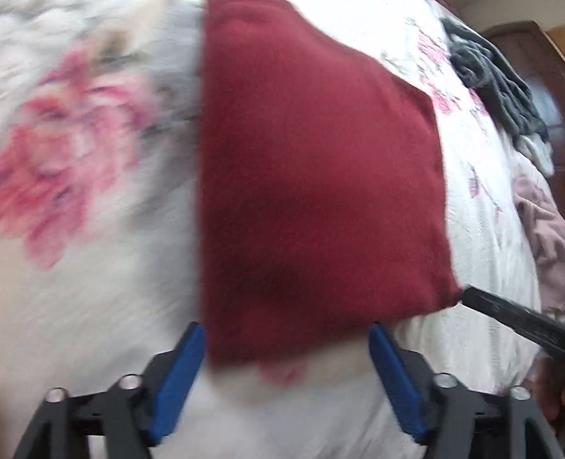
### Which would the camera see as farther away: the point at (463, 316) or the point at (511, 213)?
The point at (511, 213).

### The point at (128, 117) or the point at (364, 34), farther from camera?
The point at (364, 34).

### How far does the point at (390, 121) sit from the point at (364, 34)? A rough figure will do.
30 cm.

